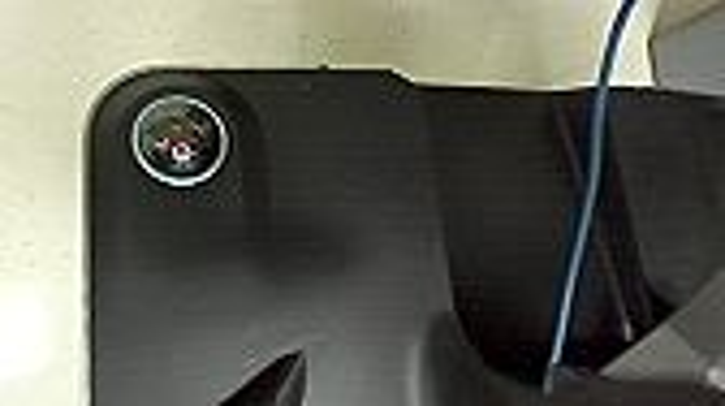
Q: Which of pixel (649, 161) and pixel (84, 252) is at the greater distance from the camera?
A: Pixel (649, 161)
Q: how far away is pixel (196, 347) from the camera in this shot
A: Approx. 22.4 centimetres
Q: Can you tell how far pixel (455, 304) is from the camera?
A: Approx. 30.5 centimetres
